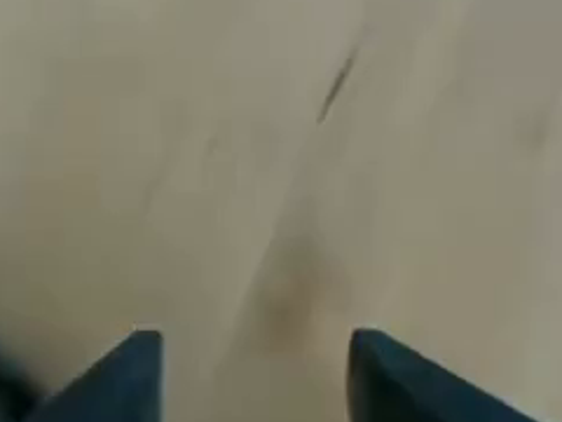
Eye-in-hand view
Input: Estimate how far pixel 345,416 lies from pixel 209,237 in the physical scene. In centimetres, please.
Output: Approx. 8.9 cm
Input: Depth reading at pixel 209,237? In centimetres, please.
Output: Approx. 28.4 cm
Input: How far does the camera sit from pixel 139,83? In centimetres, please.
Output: Approx. 27.6 cm
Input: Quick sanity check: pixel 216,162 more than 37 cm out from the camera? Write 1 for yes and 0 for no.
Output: 0
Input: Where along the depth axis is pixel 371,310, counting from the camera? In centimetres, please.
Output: Approx. 30.5 cm
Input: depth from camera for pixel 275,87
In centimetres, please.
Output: Approx. 29.3 cm
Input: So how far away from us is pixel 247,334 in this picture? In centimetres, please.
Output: Approx. 28.8 cm
